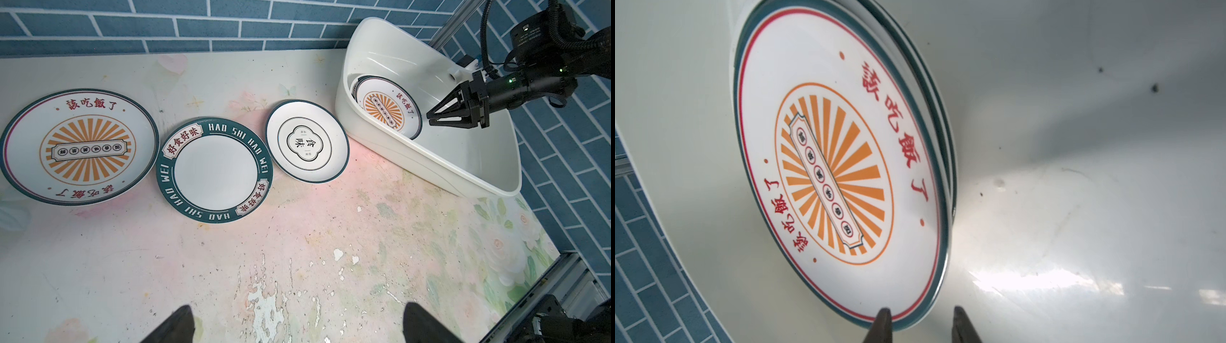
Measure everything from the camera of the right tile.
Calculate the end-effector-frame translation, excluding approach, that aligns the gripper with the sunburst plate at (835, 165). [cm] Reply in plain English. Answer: 4.7 cm left and 3.1 cm up to line up with the sunburst plate at (835, 165).
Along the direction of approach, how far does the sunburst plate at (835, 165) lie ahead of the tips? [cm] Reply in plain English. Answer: 6.6 cm or so.
